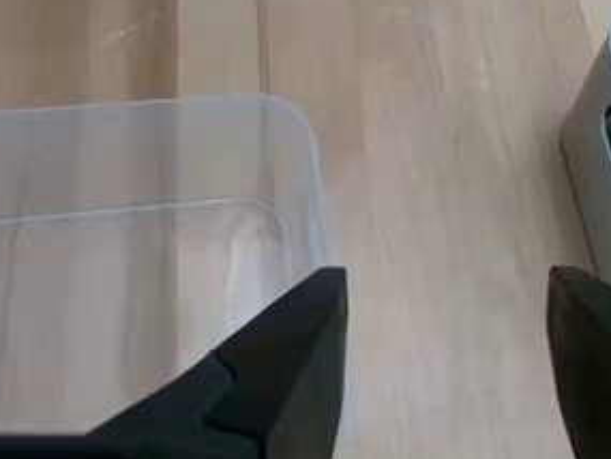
Of point (22,247) and point (303,7), the shallower in depth is point (22,247).
The distance from the camera to point (401,91) is 0.368 m.
The z-distance from the camera to point (597,35) is 0.386 m.
The z-distance from the camera to point (292,63) is 0.371 m.
Point (292,63) lies at a distance from point (22,247) of about 0.160 m.
Between point (401,91) and point (303,7), the distance is 0.075 m.
The scene depth at point (365,346) is 0.320 m.
The distance from point (365,346) to point (597,35) is 0.230 m.
